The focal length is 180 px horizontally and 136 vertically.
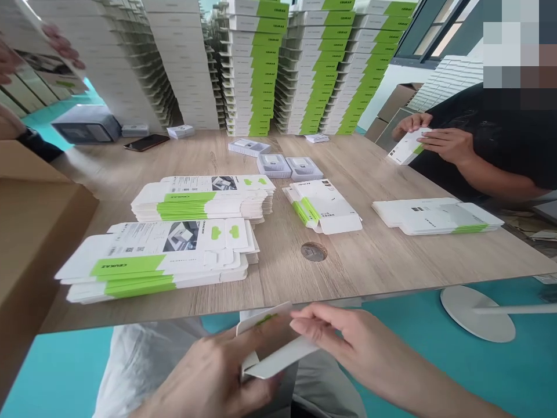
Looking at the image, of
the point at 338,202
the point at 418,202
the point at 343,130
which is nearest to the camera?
the point at 338,202

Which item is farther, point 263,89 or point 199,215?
point 263,89

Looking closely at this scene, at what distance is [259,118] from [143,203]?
0.647 metres

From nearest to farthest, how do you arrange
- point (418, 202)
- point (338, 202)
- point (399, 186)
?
1. point (338, 202)
2. point (418, 202)
3. point (399, 186)

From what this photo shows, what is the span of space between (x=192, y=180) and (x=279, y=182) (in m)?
0.253

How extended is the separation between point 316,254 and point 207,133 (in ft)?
2.495

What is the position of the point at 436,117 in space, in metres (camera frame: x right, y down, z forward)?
(0.619, -0.479, 0.772)

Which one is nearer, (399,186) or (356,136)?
(399,186)

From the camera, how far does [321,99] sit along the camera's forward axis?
2.352 ft

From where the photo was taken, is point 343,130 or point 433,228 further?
point 343,130

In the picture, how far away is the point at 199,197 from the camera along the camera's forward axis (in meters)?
0.313

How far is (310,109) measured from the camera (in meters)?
0.740

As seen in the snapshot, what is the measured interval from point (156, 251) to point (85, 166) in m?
0.533

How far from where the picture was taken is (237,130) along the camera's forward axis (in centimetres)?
72.9

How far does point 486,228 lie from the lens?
479 mm

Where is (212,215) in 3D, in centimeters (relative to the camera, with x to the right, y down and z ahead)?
(-12.6, 1.6, 32.8)

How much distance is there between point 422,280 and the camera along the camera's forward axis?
0.364 metres

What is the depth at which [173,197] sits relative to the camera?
11.79 inches

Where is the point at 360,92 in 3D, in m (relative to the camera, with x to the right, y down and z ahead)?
(0.313, -0.601, 0.723)

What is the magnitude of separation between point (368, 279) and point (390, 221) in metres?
0.196

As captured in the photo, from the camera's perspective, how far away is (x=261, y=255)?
349 millimetres

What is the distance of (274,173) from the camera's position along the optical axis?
540 mm

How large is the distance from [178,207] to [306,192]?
26.9 centimetres
